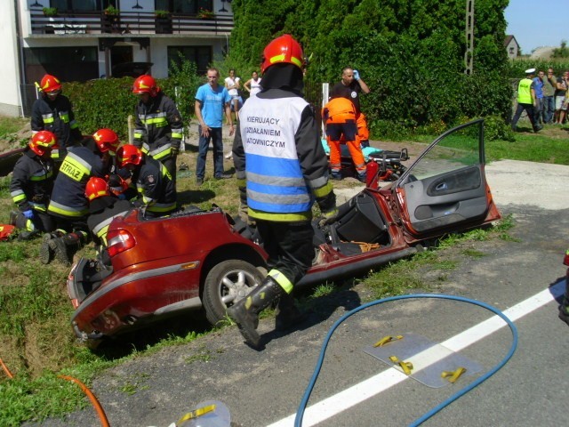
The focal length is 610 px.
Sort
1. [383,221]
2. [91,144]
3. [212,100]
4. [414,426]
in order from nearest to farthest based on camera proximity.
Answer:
[414,426] → [383,221] → [91,144] → [212,100]

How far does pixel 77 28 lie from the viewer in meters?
25.7

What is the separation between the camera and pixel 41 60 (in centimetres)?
2459

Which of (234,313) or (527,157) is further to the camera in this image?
(527,157)

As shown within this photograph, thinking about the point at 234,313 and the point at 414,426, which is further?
the point at 234,313

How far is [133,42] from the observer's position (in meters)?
28.1

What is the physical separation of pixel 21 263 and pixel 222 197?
3393 mm

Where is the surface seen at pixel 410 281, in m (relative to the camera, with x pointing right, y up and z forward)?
(1.06, -0.57, 5.18)

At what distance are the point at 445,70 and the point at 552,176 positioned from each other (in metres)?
7.98

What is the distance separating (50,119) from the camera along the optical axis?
869cm

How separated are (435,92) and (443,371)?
13.3 metres

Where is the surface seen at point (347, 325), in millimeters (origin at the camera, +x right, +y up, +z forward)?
(450, -801, 4398)

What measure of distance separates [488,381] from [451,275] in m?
1.86

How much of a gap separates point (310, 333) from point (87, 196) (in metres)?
3.31

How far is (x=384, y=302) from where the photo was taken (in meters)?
4.79

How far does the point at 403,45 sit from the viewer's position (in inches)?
635

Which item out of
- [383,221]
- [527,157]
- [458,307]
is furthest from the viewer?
[527,157]

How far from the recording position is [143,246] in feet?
14.9

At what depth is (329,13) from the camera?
59.8 feet

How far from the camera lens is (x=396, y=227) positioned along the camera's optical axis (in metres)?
5.75

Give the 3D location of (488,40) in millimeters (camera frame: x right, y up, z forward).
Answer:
(5791, 4908, 17391)

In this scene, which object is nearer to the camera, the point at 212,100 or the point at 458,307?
the point at 458,307

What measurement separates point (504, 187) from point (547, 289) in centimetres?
429
